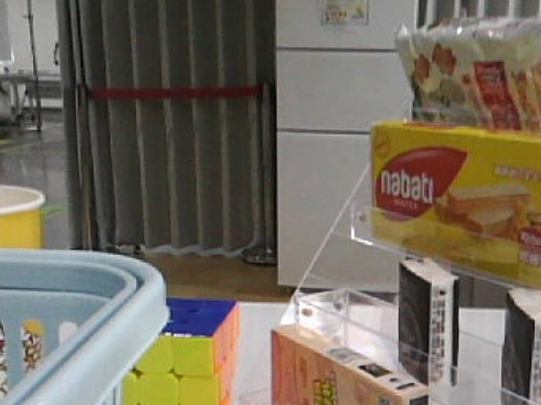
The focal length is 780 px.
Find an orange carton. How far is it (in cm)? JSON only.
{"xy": [516, 206], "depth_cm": 49.1}
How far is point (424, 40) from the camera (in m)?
0.565
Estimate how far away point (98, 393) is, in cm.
26.4
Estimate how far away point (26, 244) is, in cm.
57.3
